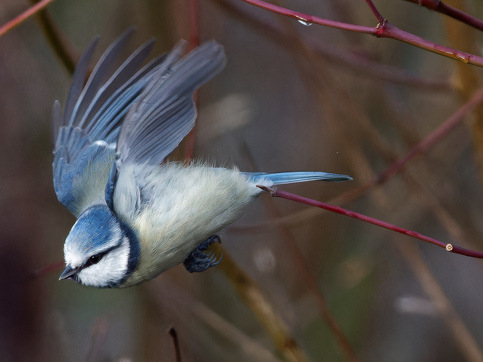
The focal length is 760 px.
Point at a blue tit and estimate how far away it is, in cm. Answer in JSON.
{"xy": [137, 168], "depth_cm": 27.7}
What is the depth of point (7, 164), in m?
0.392
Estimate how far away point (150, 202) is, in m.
0.279
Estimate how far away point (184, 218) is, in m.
0.273
